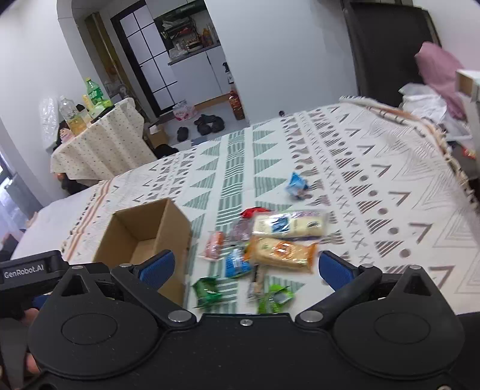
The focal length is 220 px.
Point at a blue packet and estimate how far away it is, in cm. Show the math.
Location: (235, 264)
Edge pixels: (227, 253), (241, 276)
Span in the image = √((241 - 227)² + (276 - 253)²) = 27 px
True span ≈ 4.2 cm
Depth = focal length × true span / span in the image = 220 × 4.2 / 27 = 34.2 cm
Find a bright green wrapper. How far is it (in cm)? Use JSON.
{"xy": [276, 297], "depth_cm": 27.3}
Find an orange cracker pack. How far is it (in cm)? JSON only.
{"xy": [282, 250], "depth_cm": 31.2}
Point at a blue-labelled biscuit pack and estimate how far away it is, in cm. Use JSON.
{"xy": [289, 225], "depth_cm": 34.9}
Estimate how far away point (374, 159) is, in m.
0.420
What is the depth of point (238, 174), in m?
0.554
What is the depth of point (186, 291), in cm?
34.2
